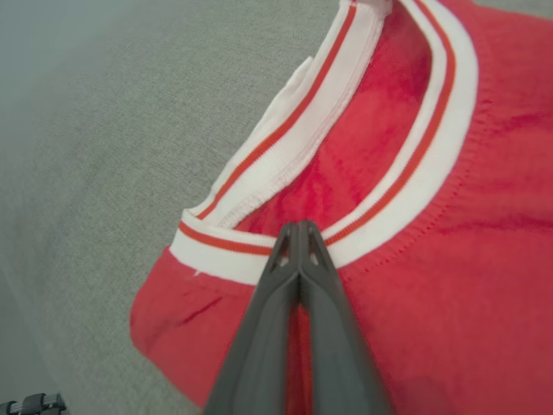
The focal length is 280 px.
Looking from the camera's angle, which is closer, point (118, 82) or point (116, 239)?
point (116, 239)

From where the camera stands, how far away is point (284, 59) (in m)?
0.187

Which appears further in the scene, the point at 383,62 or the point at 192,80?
the point at 192,80

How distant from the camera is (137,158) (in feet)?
0.613

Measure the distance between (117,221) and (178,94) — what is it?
10.0 cm

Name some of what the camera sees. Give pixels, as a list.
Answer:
- garment (496, 202)

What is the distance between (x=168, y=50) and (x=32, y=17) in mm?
552

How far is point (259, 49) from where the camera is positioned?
20.3cm

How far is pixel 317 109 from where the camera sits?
0.384 ft

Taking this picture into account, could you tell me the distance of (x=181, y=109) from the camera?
0.195 m

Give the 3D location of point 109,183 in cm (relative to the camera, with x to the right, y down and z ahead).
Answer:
(-10.8, -1.6, 18.6)

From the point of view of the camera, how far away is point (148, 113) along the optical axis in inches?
8.13

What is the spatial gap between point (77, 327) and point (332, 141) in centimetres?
16.3

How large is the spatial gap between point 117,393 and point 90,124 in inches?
7.80

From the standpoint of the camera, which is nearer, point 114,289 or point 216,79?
point 114,289

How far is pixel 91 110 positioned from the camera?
241mm

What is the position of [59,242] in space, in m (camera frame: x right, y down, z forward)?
(-0.140, 0.023, 0.185)

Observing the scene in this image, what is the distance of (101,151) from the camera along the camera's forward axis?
20.6cm
